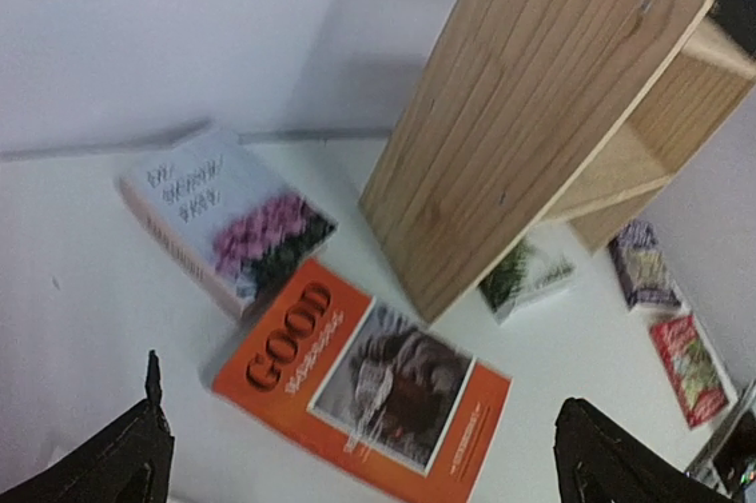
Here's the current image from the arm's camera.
> Hit the pink-flower book at pixel (229, 219) from its right side, as seen in the image: would it move toward the picture's middle?
no
> If objects in the photo were listed from top to bottom, which of the pink-flower book at pixel (229, 219) or the orange GOOD book at pixel (333, 368) would come earlier?
the pink-flower book
> If the robot kept only the left half of the image, would the pink-flower book at pixel (229, 219) still be visible?
yes
